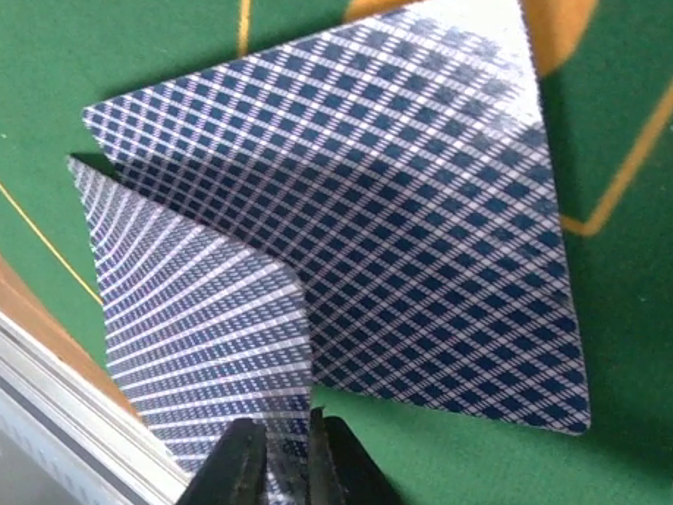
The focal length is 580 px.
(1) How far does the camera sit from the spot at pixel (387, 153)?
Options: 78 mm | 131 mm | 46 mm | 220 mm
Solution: 78 mm
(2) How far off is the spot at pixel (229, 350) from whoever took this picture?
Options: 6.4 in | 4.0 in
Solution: 4.0 in
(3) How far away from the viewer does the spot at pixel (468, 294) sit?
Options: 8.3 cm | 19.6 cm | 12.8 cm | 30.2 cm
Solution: 8.3 cm
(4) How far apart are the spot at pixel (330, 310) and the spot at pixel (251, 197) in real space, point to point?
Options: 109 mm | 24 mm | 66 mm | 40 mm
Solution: 24 mm
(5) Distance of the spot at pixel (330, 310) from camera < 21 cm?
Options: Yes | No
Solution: Yes
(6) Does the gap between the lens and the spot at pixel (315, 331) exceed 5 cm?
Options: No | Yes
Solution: Yes
